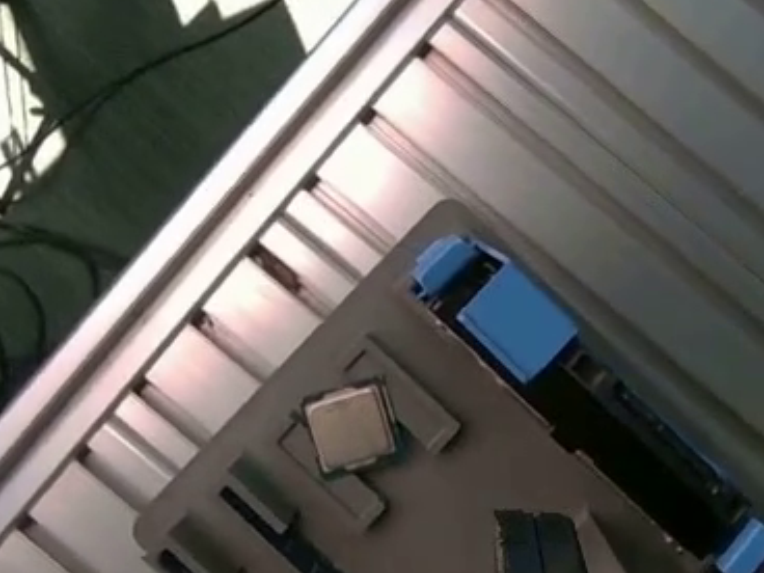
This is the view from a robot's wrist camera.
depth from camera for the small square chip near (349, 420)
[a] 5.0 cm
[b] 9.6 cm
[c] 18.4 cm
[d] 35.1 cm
d
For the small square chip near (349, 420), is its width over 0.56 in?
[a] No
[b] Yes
b
